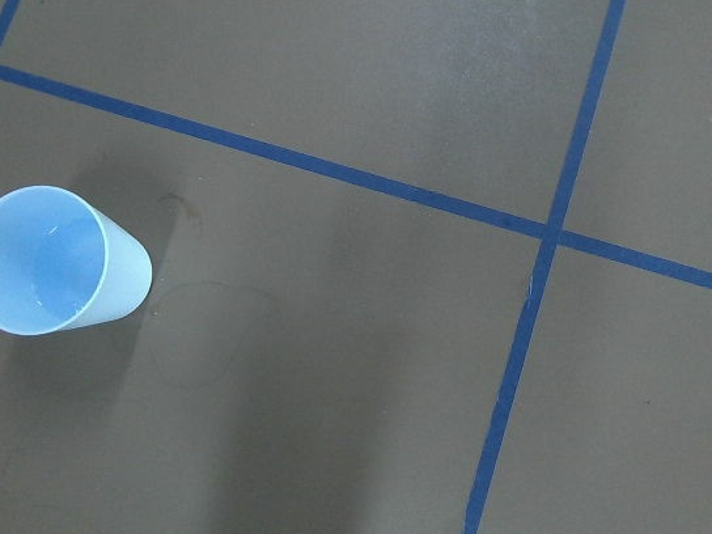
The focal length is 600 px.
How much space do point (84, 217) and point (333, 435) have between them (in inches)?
7.86

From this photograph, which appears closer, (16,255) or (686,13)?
(16,255)

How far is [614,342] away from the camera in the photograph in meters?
0.373

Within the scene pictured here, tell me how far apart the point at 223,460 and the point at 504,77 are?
0.306 m

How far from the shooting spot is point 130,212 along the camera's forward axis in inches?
15.80

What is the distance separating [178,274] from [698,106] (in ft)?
1.173

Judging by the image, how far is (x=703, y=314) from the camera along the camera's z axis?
0.372 m

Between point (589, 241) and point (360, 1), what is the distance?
22.3 centimetres

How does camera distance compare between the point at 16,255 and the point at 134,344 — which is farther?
the point at 134,344

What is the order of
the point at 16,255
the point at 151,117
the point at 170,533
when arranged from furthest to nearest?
the point at 151,117
the point at 170,533
the point at 16,255

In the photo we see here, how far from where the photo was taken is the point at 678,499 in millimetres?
360

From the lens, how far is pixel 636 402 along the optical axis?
36.8 cm

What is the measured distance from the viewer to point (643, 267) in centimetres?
37.8

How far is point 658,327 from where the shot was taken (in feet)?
1.222

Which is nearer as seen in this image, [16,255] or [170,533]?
[16,255]

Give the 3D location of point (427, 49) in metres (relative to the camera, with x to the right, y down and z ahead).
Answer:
(0.048, -0.147, 0.403)

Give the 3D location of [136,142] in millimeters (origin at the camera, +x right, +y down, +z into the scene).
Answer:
(-146, -84, 407)

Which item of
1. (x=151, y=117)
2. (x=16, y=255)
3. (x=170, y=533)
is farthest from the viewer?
(x=151, y=117)

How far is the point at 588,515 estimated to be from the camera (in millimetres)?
362

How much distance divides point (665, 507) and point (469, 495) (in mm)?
118

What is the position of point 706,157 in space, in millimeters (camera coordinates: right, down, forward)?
(228, -71, 384)

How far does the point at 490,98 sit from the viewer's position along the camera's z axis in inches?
15.61

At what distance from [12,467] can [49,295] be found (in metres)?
0.112
